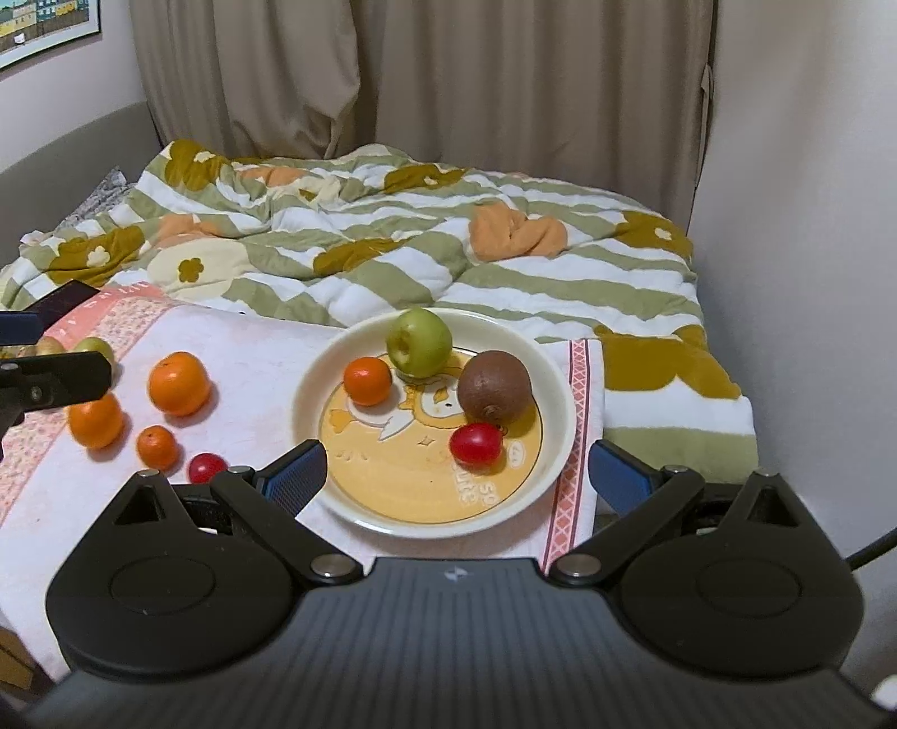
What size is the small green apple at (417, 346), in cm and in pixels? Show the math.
True size ~ 5.1 cm
Endpoints: (404, 374), (434, 313)
Apparent size = sqrt((434 - 404)**2 + (374 - 313)**2) = 68 px
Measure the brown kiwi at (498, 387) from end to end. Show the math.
True size ~ 5.1 cm
Endpoints: (457, 391), (531, 384)
Apparent size = sqrt((531 - 457)**2 + (391 - 384)**2) = 74 px
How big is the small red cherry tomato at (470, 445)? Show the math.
True size ~ 3.5 cm
Endpoints: (448, 445), (502, 445)
Apparent size = 502 - 448 = 54 px
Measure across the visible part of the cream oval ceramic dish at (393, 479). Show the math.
True size ~ 19.0 cm
Endpoints: (296, 438), (574, 409)
Apparent size = sqrt((574 - 296)**2 + (438 - 409)**2) = 280 px
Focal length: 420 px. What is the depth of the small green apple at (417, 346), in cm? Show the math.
Distance from the camera = focal length * true size / apparent size = 420 * 5.1 / 68 = 31.5 cm
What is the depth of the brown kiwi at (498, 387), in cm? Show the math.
Distance from the camera = focal length * true size / apparent size = 420 * 5.1 / 74 = 28.9 cm
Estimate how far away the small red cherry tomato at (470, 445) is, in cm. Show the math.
Distance from the camera = focal length * true size / apparent size = 420 * 3.5 / 54 = 27.2 cm
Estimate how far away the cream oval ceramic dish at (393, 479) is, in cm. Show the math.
Distance from the camera = focal length * true size / apparent size = 420 * 19.0 / 280 = 28.5 cm
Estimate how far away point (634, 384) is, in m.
0.46
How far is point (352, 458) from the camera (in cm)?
27.8
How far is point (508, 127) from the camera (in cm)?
123.9
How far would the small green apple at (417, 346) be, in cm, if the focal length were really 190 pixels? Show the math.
Distance from the camera = focal length * true size / apparent size = 190 * 5.1 / 68 = 14.2 cm
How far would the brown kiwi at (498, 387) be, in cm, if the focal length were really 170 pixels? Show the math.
Distance from the camera = focal length * true size / apparent size = 170 * 5.1 / 74 = 11.7 cm
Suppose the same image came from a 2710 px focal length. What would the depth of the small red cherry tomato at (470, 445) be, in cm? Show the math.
Distance from the camera = focal length * true size / apparent size = 2710 * 3.5 / 54 = 175.6 cm
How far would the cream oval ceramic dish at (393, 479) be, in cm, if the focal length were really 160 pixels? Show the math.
Distance from the camera = focal length * true size / apparent size = 160 * 19.0 / 280 = 10.9 cm
